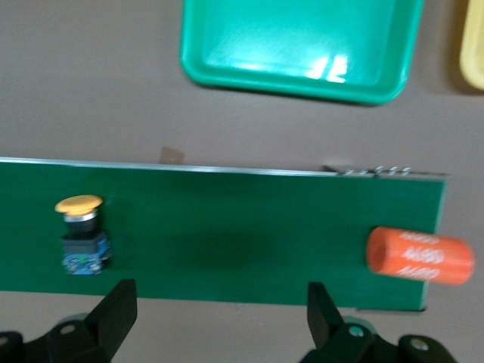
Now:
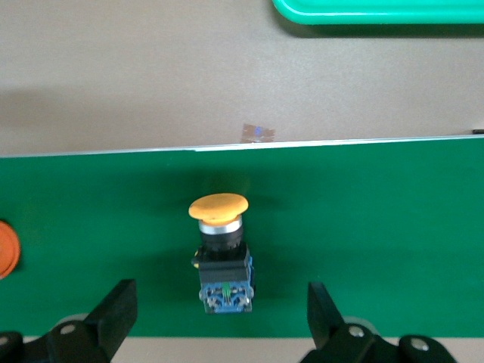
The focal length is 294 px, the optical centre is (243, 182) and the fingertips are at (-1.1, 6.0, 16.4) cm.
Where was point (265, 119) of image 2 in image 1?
[178, 144]
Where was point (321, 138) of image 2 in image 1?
[215, 161]
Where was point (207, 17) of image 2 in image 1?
[138, 67]
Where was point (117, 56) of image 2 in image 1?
[69, 87]
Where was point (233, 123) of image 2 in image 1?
[153, 145]
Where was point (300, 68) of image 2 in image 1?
[204, 111]
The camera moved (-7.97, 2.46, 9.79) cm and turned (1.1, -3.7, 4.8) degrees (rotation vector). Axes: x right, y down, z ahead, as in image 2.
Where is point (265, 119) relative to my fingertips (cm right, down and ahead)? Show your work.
In image 1: (178, 144)
Lens distortion: small
Corrected for the turn = (178, 144) rotated by (-1.1, 3.7, -4.8) degrees = (195, 155)
Parallax in x = 195 - 265 = -70 px
Pixels from centre = 195 - 243 = -48 px
Depth = (focal length * move right - pixels from centre * move ahead) / parallax = (294 * (-7.97) - (-48) * 9.79) / (-70) = (-2343.18 - (-469.92)) / (-70) = -1873.26 / (-70) = 26.8 cm
Right of the camera = (x - centre x) * depth / focal length = (265 - 243) * 26.8 / 294 = 2.0 cm
Down from the camera = (y - centre y) * depth / focal length = (119 - 182) * 26.8 / 294 = -5.7 cm
From the fingertips = (right, down, depth) - fingertips = (2.0, -5.7, 26.8) - (-1.1, 6.0, 16.4) = (3.1, -11.7, 10.4) cm
Between the fingers? no
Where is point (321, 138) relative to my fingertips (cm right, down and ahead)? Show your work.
In image 1: (215, 161)
Lens distortion: small
Corrected for the turn = (215, 161) rotated by (-1.1, 3.7, -4.8) degrees = (233, 168)
Parallax in x = 233 - 321 = -88 px
Pixels from centre = 233 - 243 = -10 px
Depth = (focal length * move right - pixels from centre * move ahead) / parallax = (294 * (-7.97) - (-10) * 9.79) / (-88) = (-2343.18 - (-97.9)) / (-88) = -2245.28 / (-88) = 25.5 cm
Right of the camera = (x - centre x) * depth / focal length = (321 - 243) * 25.5 / 294 = 6.8 cm
Down from the camera = (y - centre y) * depth / focal length = (138 - 182) * 25.5 / 294 = -3.8 cm
From the fingertips = (right, down, depth) - fingertips = (6.8, -3.8, 25.5) - (-1.1, 6.0, 16.4) = (7.9, -9.8, 9.1) cm
Between the fingers? no
